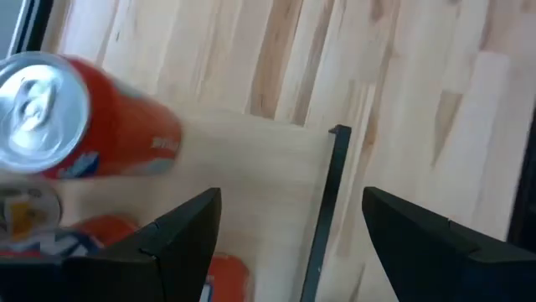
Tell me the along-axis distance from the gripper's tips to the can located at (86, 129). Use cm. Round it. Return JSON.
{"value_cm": 2}
